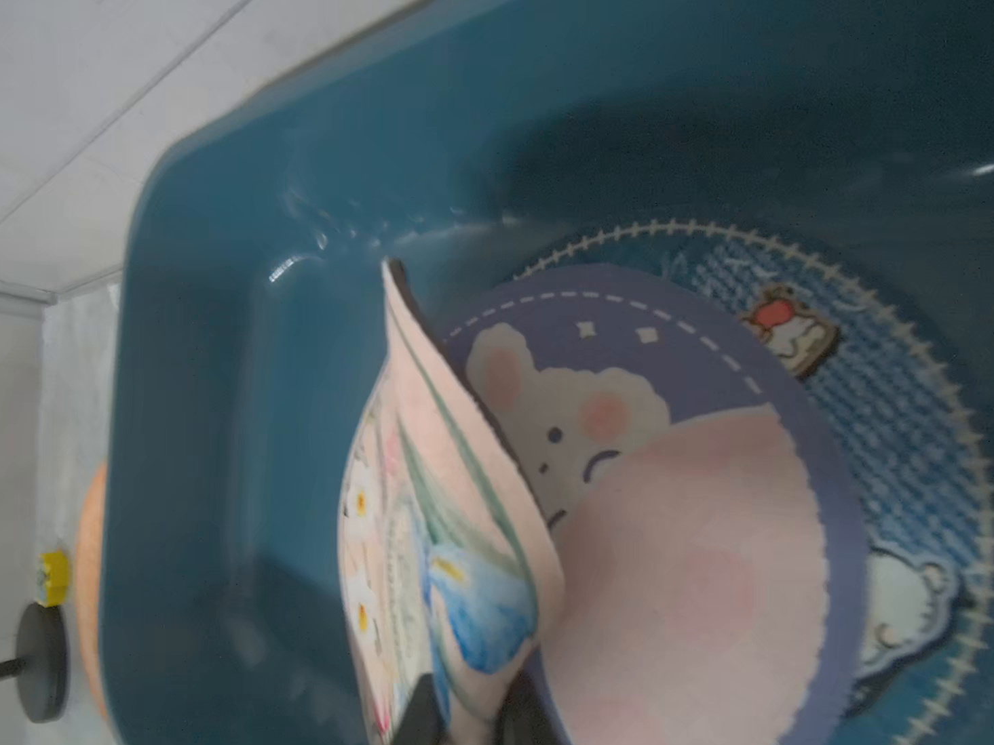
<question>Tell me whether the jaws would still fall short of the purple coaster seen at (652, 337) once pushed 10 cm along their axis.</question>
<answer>No</answer>
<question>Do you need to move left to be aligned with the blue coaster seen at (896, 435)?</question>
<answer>No</answer>
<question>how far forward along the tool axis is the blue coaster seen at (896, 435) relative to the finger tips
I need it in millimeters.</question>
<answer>39</answer>
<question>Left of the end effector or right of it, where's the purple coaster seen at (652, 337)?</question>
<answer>right</answer>
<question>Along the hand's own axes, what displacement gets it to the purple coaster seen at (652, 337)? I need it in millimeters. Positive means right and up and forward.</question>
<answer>56, 46, 80</answer>
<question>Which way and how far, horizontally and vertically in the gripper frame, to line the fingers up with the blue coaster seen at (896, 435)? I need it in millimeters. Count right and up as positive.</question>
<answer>105, 35</answer>
